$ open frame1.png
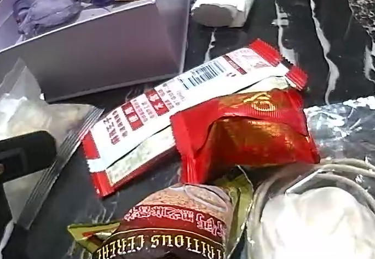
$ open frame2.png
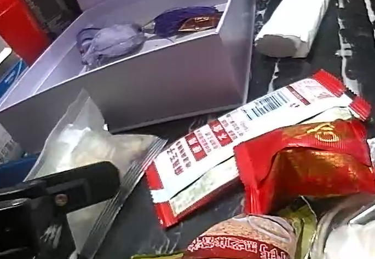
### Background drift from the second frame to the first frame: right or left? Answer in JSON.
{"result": "left"}

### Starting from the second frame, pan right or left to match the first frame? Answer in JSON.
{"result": "right"}

